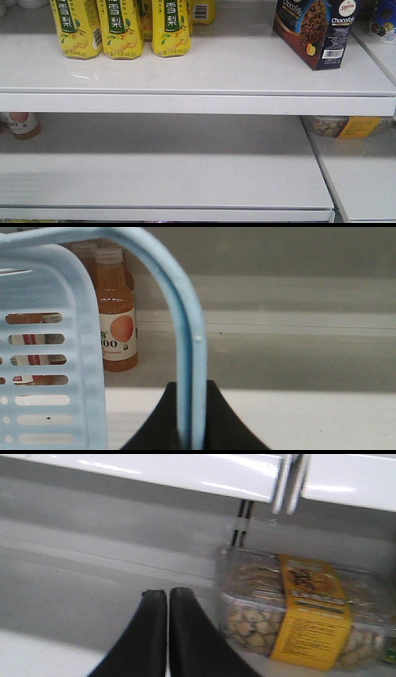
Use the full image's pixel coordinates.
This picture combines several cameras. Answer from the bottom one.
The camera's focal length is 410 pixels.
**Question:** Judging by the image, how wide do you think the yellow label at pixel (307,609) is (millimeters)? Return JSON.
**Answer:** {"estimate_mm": 74}

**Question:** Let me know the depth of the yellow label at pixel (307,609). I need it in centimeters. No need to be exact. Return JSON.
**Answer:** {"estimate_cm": 47}

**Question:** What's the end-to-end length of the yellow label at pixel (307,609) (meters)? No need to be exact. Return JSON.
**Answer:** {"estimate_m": 0.15}

